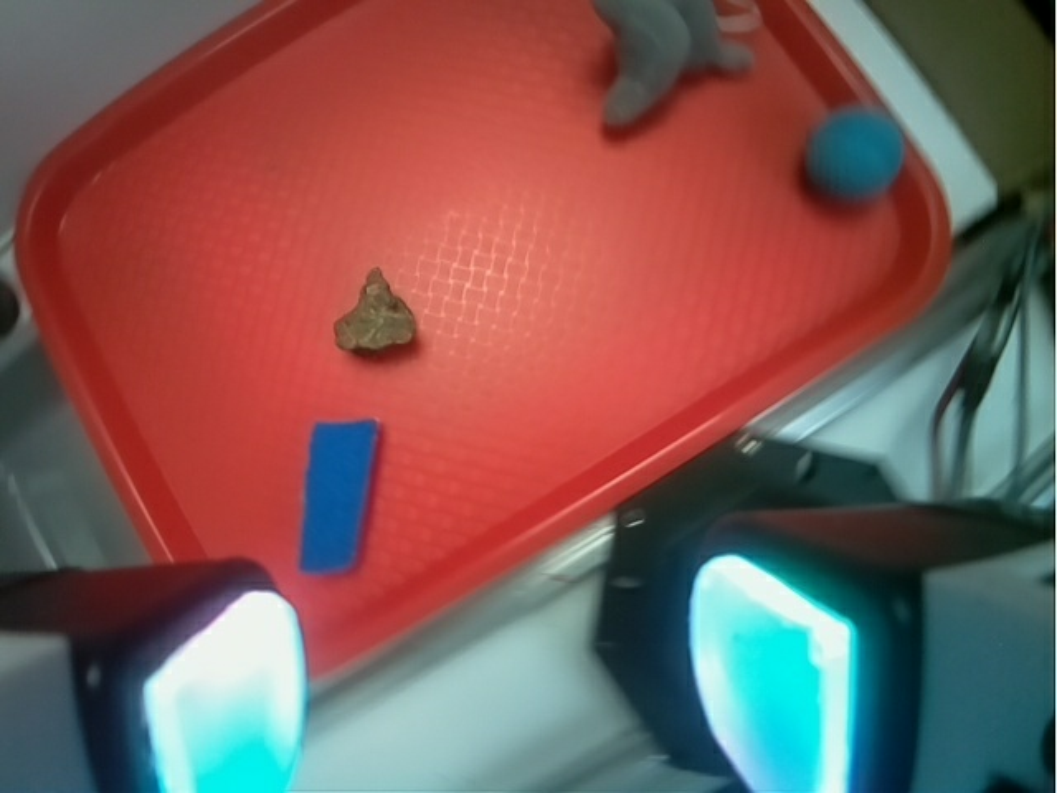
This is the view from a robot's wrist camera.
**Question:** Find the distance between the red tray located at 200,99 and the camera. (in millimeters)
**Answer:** 276 millimeters

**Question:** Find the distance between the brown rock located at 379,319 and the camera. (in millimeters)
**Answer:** 237 millimeters

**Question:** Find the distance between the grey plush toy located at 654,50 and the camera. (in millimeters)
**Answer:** 228 millimeters

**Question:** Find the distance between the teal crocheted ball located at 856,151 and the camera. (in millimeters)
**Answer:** 232 millimeters

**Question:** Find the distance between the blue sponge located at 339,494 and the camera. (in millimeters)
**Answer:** 252 millimeters

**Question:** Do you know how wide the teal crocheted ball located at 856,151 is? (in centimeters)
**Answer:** 4.3 centimeters

